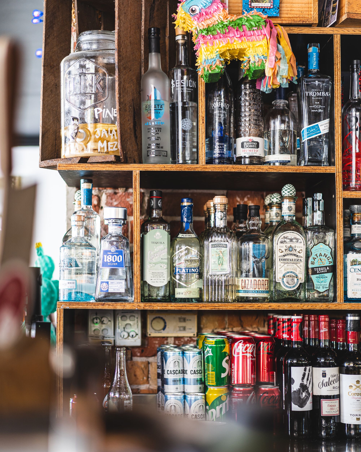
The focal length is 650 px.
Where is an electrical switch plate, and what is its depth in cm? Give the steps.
Position in the image: (171, 323)
Endpoints: (146, 323), (196, 323)
Size in pixels = 196 - 146 = 50 px
Real size: about 13.2 cm
Depth = focal length * real size / size in pixels = 650 * 13.2 / 50 = 171.6 cm
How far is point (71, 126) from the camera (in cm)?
154.2
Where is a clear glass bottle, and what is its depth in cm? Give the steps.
Position in the image: (155, 106)
Endpoints: (154, 27), (155, 162)
Size in pixels = sqrt((155 - 154)^2 + (162 - 27)^2) = 135 px
Real size: about 32.2 cm
Depth = focal length * real size / size in pixels = 650 * 32.2 / 135 = 155.0 cm
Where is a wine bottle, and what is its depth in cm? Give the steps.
Position in the image: (325, 385)
Endpoints: (324, 316), (326, 439)
Size in pixels = sqrt((326 - 324)^2 + (439 - 316)^2) = 123 px
Real size: about 28.5 cm
Depth = focal length * real size / size in pixels = 650 * 28.5 / 123 = 150.6 cm
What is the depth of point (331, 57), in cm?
158.3
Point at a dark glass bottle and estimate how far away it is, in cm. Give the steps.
Position in the image: (183, 105)
Endpoints: (178, 28), (184, 163)
Size in pixels = sqrt((184 - 178)^2 + (163 - 28)^2) = 135 px
Real size: about 32.4 cm
Depth = focal length * real size / size in pixels = 650 * 32.4 / 135 = 156.0 cm
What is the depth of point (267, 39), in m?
1.49
